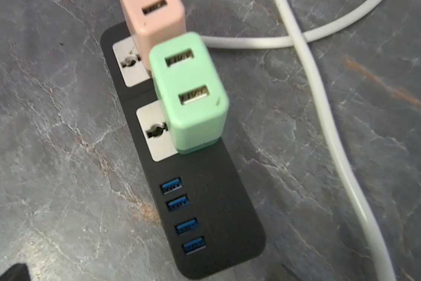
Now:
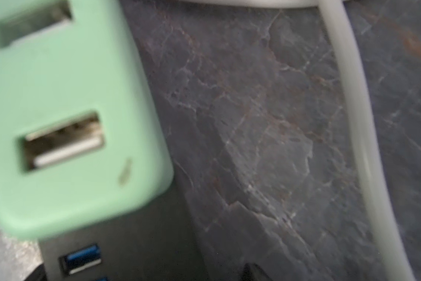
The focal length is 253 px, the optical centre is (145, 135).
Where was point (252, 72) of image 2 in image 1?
[255, 83]
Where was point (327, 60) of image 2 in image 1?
[300, 74]
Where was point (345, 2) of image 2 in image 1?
[308, 42]
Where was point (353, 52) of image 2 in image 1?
[314, 68]
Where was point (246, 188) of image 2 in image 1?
[257, 150]
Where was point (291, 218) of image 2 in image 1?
[286, 166]
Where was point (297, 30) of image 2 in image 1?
[280, 58]
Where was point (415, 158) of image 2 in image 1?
[358, 127]
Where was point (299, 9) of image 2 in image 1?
[281, 48]
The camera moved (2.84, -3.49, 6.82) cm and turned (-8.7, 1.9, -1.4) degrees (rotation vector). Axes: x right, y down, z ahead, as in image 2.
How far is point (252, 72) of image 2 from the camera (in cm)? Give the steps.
Match in image 1: (255, 83)
Lens distortion: small, but non-square pixels can throw off triangulation
Estimated depth ≈ 10.9 cm
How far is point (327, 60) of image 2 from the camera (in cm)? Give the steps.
Match in image 1: (300, 74)
Lens distortion: small, but non-square pixels can throw off triangulation
Estimated depth ≈ 10.6 cm
